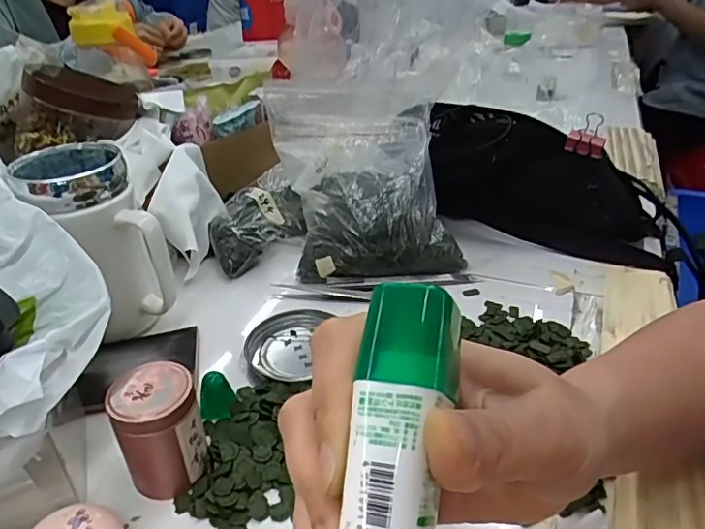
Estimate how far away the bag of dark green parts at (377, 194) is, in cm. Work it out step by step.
Endpoints: (265, 87), (466, 267)
True size ≈ 24.7 cm
Apparent size = sqrt((466 - 265)^2 + (267 - 87)^2) = 270 px
Focal length ≈ 550 px
Distance from the camera = focal length * true size / apparent size = 550 * 24.7 / 270 = 50.3 cm
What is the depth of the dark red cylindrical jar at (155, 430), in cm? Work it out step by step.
Endpoints: (137, 366), (184, 492)
True size ≈ 7.6 cm
Apparent size = sqrt((184 - 137)^2 + (492 - 366)^2) = 134 px
Distance from the camera = focal length * true size / apparent size = 550 * 7.6 / 134 = 31.2 cm
